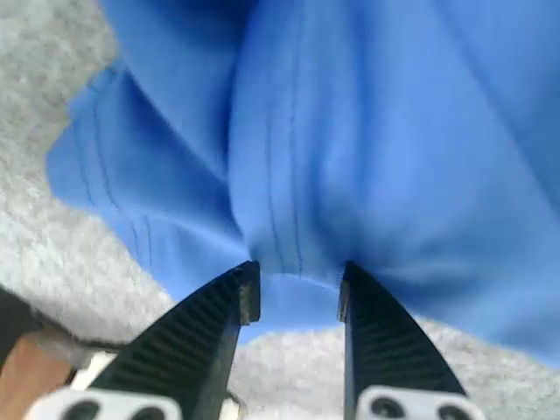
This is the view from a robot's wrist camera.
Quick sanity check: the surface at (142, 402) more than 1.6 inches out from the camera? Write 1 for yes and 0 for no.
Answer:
1
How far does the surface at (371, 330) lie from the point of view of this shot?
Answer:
I'd say 3.8 inches.
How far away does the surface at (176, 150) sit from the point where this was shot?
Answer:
The camera is 4.9 inches from the surface at (176, 150).
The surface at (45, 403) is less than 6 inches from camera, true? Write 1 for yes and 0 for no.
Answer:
1
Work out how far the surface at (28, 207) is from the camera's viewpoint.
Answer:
About 6.4 inches.
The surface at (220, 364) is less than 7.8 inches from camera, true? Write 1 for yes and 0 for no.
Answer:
1
